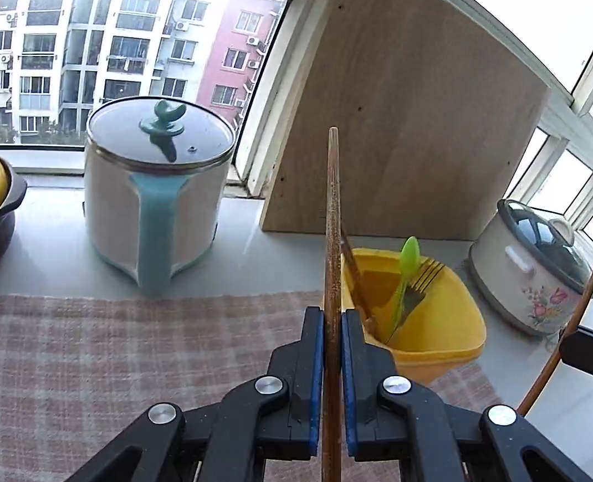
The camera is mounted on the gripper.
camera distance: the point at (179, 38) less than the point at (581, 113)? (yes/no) yes
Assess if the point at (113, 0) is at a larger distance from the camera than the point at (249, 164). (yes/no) no
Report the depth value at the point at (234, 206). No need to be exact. 53 cm
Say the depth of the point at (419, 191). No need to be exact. 58 cm
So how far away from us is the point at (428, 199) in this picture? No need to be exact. 60 cm
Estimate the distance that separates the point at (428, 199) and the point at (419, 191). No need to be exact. 4 cm
